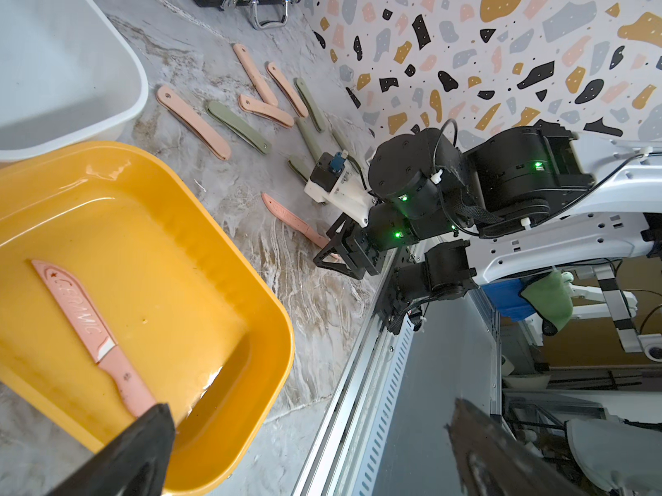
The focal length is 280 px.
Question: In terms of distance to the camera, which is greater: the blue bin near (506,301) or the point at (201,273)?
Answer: The blue bin near (506,301), it's more distant.

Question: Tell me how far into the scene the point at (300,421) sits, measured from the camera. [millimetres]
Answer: About 329 mm from the camera.

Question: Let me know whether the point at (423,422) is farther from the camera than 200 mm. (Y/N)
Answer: Y

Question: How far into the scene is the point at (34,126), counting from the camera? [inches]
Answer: 8.6 in.

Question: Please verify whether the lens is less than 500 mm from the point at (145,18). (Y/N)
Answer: Y

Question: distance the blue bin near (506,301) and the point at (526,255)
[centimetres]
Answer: Roughly 61.2 cm.

